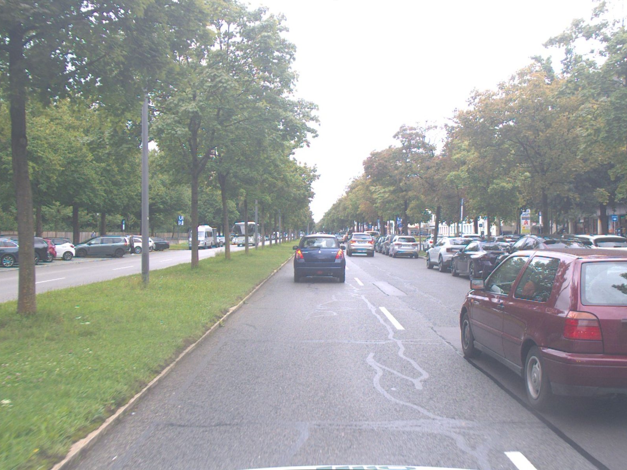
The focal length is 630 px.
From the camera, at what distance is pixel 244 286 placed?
15579 millimetres

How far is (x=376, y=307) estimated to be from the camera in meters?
13.2

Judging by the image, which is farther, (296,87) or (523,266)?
(296,87)

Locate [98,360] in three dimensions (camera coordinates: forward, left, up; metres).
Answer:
(6.64, 2.23, -1.24)

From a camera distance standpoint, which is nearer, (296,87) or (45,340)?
(45,340)

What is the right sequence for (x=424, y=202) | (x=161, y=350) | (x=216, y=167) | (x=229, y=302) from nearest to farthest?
(x=161, y=350), (x=229, y=302), (x=216, y=167), (x=424, y=202)

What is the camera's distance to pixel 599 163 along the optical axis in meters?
20.4

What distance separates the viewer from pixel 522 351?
6.00 meters

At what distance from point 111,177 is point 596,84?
46.1 meters

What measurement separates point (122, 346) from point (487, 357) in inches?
169

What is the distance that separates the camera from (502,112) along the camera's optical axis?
22367 millimetres

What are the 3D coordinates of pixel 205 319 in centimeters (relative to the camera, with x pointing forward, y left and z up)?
(979, 165, -123)

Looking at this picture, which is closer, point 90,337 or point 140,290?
point 90,337

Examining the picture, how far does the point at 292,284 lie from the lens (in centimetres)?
1950

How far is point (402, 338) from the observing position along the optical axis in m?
9.37

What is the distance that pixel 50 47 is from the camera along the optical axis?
23.5ft

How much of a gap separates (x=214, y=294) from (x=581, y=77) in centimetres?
1059

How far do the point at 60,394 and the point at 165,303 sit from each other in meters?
6.57

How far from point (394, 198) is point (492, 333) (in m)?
50.8

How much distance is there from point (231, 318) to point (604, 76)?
11615 millimetres

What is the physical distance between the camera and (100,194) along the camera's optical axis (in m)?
51.7

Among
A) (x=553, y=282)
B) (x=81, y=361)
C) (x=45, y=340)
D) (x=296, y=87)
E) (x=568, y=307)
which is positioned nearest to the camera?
(x=568, y=307)

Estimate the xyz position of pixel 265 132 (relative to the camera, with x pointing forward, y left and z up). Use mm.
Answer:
(21889, 1638, 3392)
